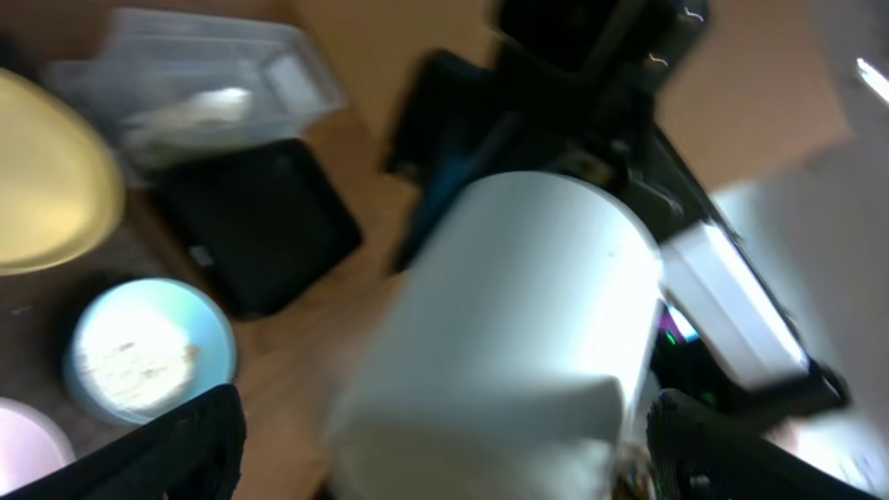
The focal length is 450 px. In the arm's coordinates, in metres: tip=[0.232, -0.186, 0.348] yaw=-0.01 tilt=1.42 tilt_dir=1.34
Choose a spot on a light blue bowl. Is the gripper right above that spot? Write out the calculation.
Light blue bowl: pixel (174, 299)
Where the gripper would land: (443, 410)
Error right in the image ≈ 0.031 m (measured in the arm's xy plane; from this camera angle, the point appears left of the landing spot)
Error up in the image ≈ 0.220 m
Image right, in the arm's axes = (cos(yaw), sin(yaw)) = (cos(-0.01), sin(-0.01)) = (1.000, -0.010)
Image up, in the arm's axes = (-sin(yaw), cos(yaw)) = (0.010, 1.000)
Move = error right × image right + error up × image up = 0.031 × (1.000, -0.010) + 0.220 × (0.010, 1.000) = (0.033, 0.220) m
Target = tip + move = (0.232, -0.186) + (0.033, 0.220) = (0.265, 0.034) m
Length of the move = √(0.033² + 0.220²) = 0.222 m
Lined up (within 0.02 m)? 0.222 ≥ 0.02, so no
